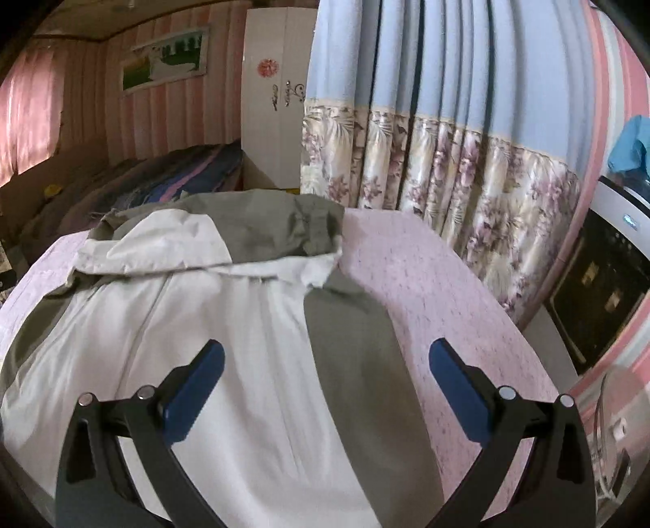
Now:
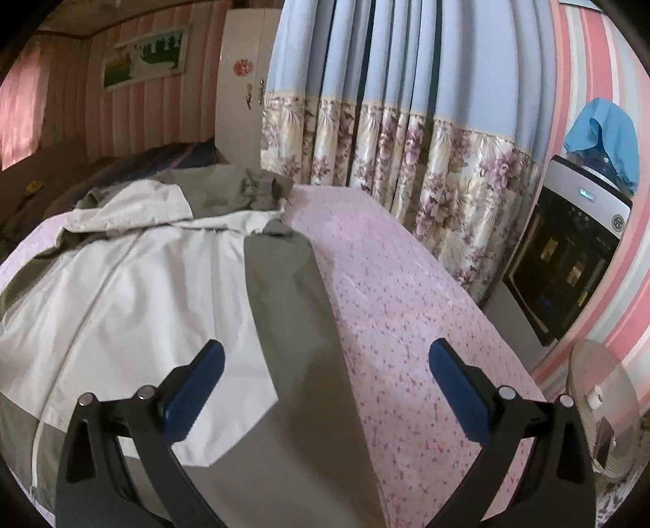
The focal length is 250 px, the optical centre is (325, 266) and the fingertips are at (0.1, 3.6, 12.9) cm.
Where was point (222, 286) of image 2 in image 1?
[284, 370]
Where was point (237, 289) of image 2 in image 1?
[305, 377]
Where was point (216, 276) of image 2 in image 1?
[274, 355]
